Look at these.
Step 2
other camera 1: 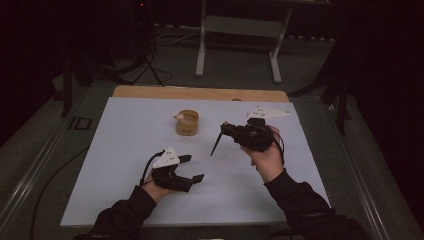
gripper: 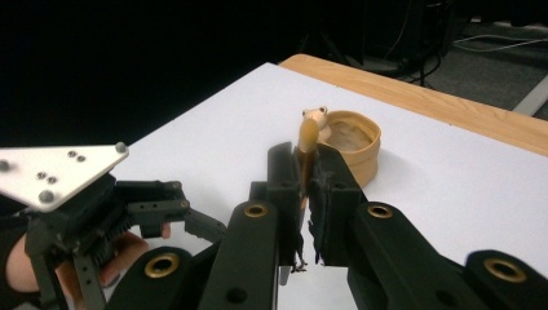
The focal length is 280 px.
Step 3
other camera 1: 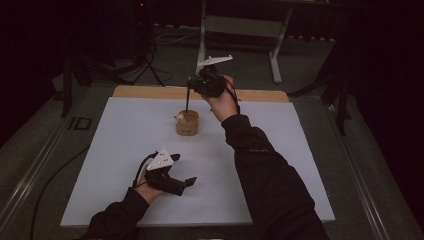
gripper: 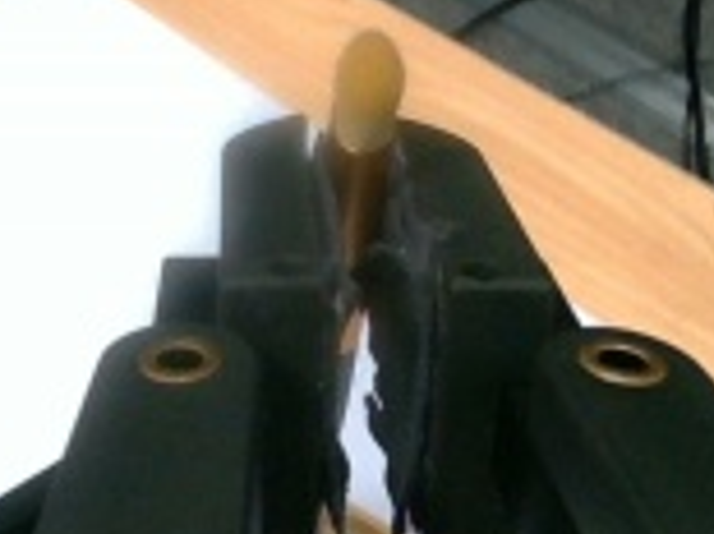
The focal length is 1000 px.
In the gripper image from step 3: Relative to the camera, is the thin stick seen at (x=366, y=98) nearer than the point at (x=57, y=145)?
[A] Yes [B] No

A

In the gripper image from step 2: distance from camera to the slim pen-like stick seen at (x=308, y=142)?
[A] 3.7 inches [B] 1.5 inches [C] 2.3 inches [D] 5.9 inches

A

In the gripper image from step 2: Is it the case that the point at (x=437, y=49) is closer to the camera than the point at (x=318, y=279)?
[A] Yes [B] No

B

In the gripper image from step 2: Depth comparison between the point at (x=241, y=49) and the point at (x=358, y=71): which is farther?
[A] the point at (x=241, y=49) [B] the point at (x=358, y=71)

A

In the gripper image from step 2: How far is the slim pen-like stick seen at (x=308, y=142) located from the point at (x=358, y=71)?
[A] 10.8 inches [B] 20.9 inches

B

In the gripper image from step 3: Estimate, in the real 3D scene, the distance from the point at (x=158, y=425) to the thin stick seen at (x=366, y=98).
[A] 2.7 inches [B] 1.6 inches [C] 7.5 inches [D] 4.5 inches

B

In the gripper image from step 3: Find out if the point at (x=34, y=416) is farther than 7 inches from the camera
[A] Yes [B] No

A

